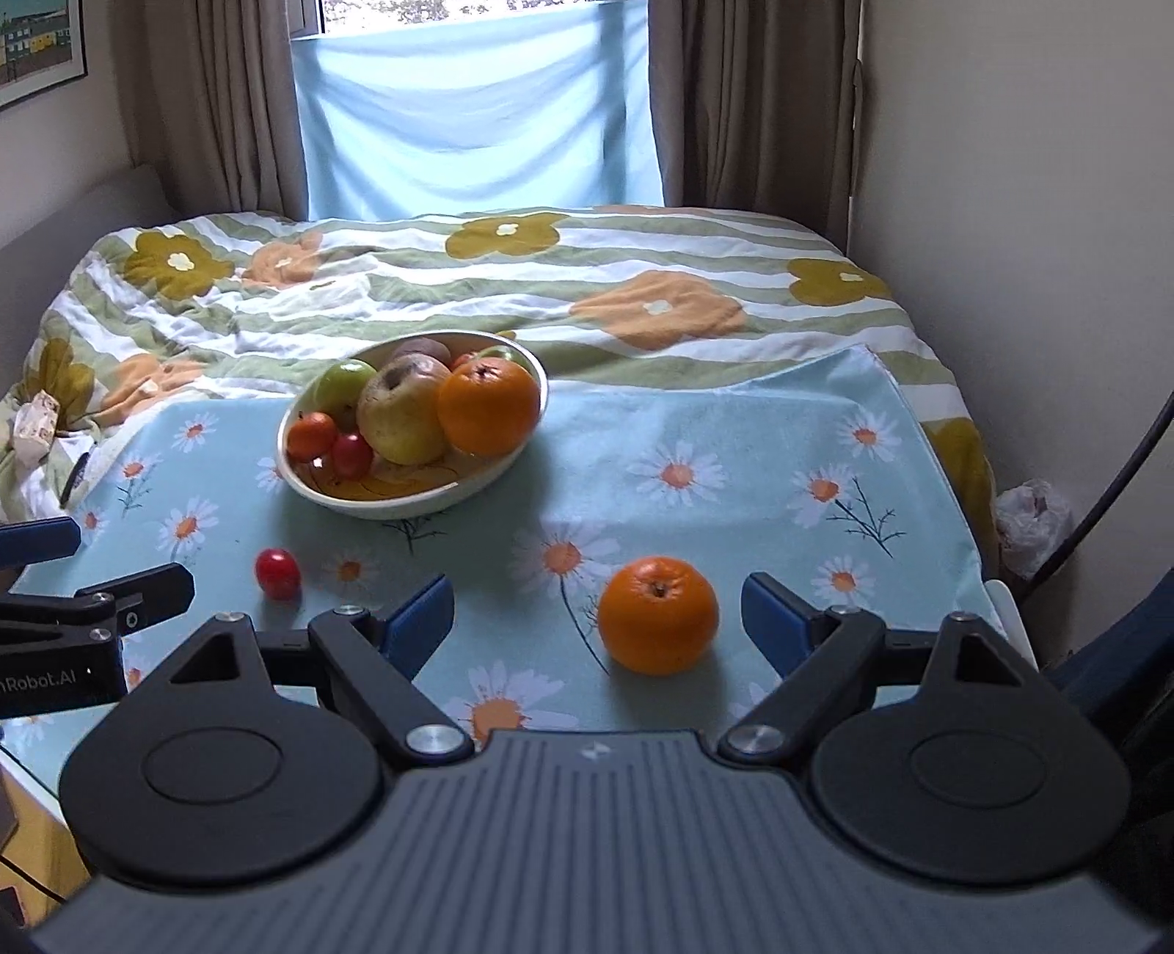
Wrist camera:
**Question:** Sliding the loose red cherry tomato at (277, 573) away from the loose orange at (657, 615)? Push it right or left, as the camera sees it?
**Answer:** left

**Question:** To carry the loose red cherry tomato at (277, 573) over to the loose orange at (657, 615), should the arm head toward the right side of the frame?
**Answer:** yes

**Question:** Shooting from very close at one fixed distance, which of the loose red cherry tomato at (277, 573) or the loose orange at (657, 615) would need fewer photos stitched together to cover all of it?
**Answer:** the loose red cherry tomato

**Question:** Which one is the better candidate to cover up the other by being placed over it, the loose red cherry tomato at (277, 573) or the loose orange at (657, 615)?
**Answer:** the loose orange

